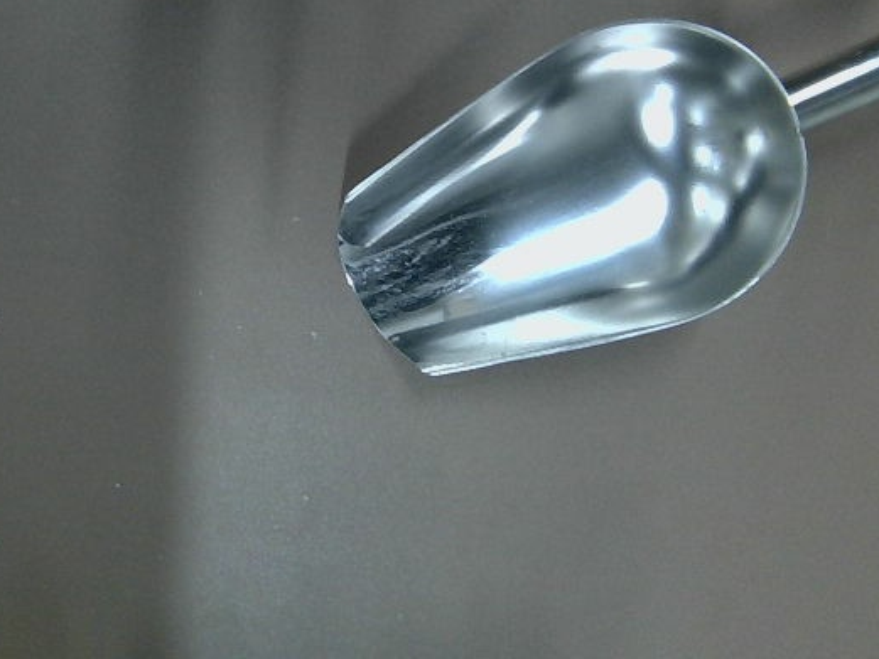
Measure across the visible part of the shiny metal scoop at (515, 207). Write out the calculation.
Physical size ≈ 14.7 cm
Edge pixels: (340, 252), (803, 136)
Size in the image = √((803 − 340)² + (252 − 136)²) = 477 px
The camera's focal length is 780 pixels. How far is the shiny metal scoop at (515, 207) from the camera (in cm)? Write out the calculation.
Depth = focal length × physical size / size in the image = 780 × 14.7 / 477 = 24.0 cm
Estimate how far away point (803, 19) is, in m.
0.270
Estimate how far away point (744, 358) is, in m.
0.288
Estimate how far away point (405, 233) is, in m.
0.262
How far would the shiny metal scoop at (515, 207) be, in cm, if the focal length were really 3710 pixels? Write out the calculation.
Depth = focal length × physical size / size in the image = 3710 × 14.7 / 477 = 114.3 cm
